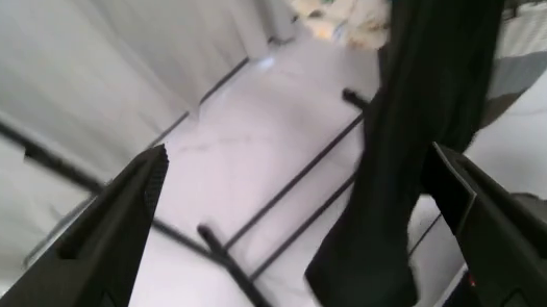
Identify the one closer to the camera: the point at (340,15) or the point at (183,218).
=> the point at (340,15)
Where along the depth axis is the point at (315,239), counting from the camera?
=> 107 cm
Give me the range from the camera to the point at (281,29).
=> 151 cm
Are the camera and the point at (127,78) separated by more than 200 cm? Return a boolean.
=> false
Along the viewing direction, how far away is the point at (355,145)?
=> 119 cm
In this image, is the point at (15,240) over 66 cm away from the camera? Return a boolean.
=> true
